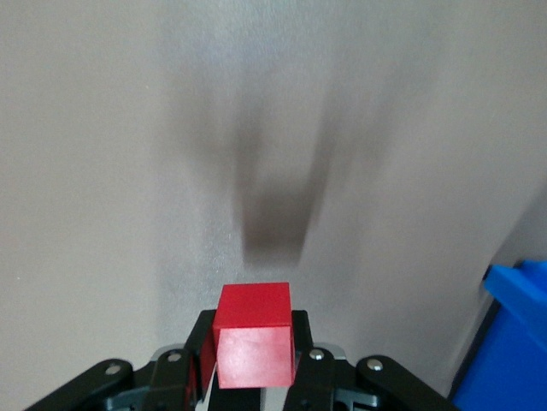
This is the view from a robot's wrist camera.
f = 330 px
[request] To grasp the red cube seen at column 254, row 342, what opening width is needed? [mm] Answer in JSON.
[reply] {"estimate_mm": 34}
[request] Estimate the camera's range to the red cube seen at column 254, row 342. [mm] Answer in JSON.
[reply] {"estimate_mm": 141}
